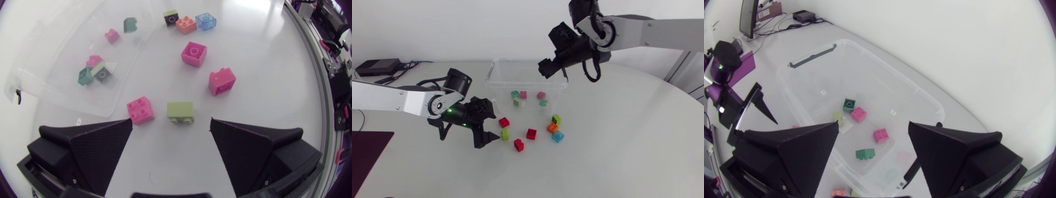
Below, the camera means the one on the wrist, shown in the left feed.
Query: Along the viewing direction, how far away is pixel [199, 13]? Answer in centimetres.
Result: ~25.9 centimetres.
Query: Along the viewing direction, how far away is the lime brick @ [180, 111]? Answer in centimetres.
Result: ~14.2 centimetres.
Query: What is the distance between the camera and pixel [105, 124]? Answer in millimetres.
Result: ~68 millimetres.
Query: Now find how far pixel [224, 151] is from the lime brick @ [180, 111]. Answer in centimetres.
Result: ~7.4 centimetres.
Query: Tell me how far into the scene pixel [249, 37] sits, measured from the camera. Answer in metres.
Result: ~0.201 metres.
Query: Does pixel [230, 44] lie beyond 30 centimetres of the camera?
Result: No.
